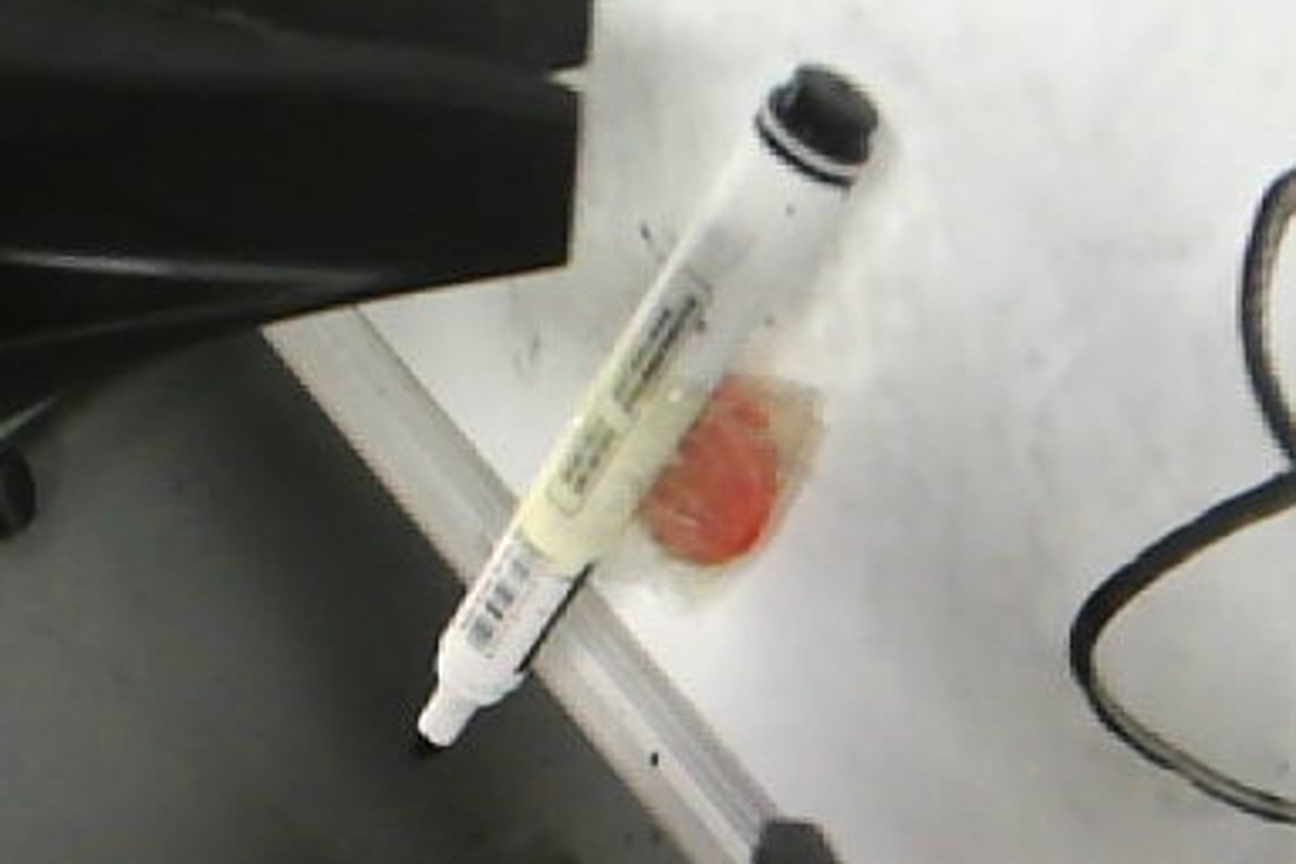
Measured across, the white marker comes to 0.015 m.
The camera sees the white marker at a depth of 0.215 m.
